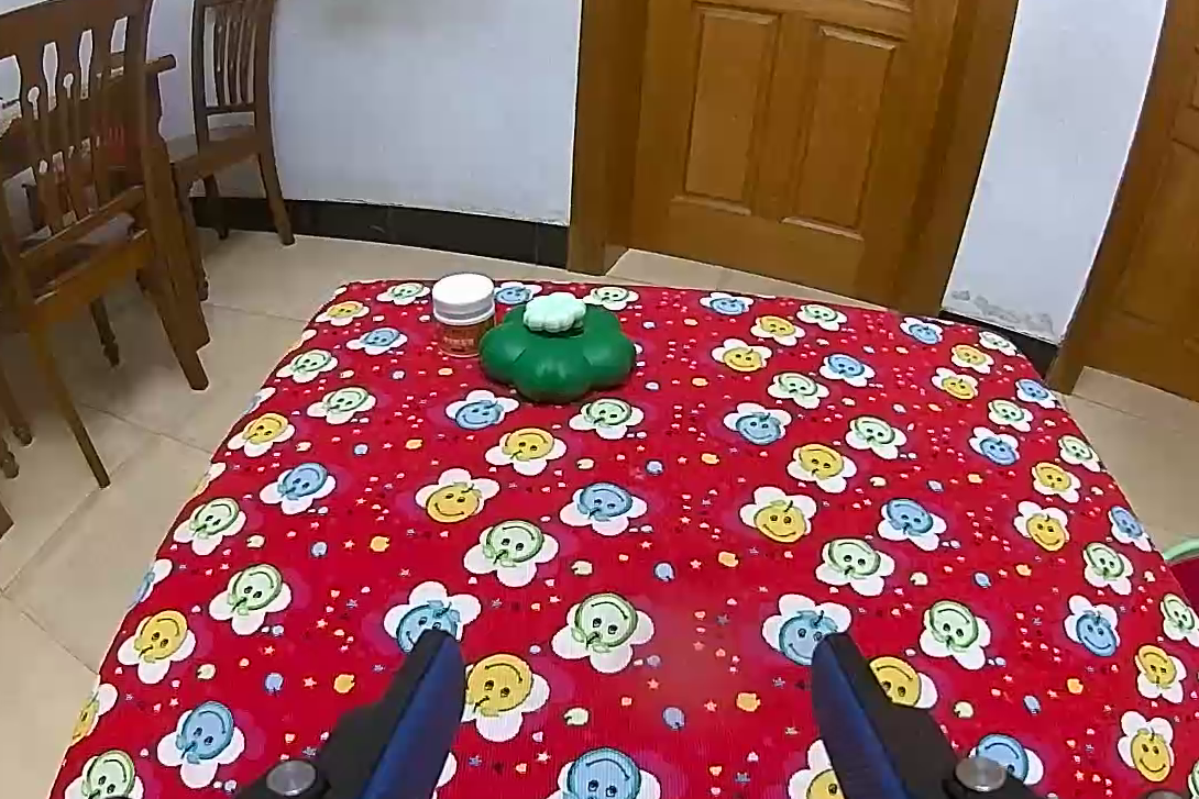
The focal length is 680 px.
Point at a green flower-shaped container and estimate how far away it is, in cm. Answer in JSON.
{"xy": [540, 364], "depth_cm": 38.4}
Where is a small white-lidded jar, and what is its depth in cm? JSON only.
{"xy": [461, 295], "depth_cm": 40.5}
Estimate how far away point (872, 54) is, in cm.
138.8
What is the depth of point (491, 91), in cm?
151.0
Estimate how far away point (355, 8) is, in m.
1.40
